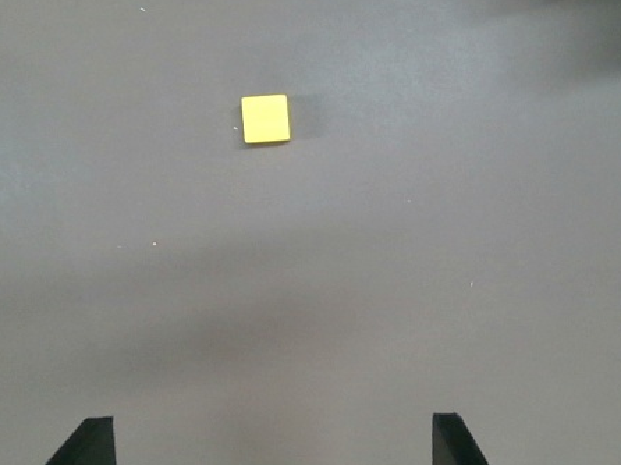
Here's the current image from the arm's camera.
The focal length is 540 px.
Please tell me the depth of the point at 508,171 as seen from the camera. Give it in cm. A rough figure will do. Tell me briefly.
The depth is 63 cm.

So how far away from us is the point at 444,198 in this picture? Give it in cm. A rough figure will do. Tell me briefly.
Depth: 64 cm.

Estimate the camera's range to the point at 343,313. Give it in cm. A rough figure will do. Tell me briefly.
I'd estimate 66 cm.

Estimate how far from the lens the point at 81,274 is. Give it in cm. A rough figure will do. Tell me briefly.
Maybe 67 cm.

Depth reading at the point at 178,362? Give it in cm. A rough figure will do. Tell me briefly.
Somewhere near 68 cm.

